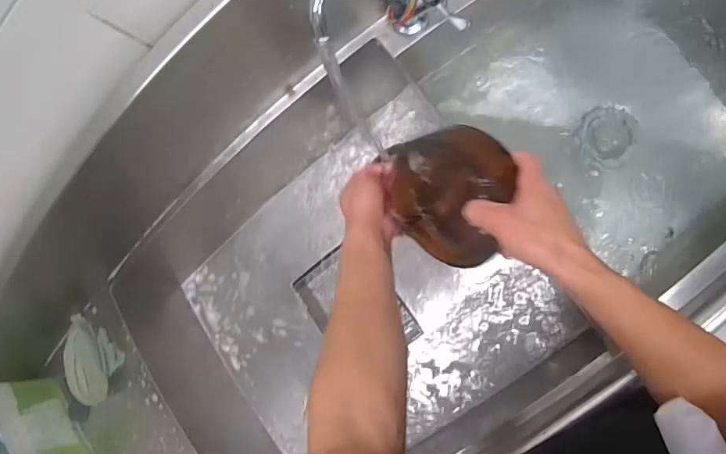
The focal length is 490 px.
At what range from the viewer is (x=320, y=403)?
0.39 metres

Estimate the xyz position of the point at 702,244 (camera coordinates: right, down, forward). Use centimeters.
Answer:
(47.1, 2.3, 55.7)

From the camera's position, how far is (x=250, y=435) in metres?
0.85

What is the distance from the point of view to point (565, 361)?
68.0 centimetres

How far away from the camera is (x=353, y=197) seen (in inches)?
22.71

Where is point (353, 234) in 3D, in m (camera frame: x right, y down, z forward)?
(-0.010, 0.008, 0.529)

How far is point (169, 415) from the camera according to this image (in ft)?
2.34

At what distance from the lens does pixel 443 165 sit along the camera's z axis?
482 mm

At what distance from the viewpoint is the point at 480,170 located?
448 mm

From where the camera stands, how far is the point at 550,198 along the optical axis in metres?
0.41

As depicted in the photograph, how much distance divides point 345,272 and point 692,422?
35.0 centimetres

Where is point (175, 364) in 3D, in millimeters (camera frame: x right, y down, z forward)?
(-391, 267, 901)

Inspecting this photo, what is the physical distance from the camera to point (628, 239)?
1.958 ft
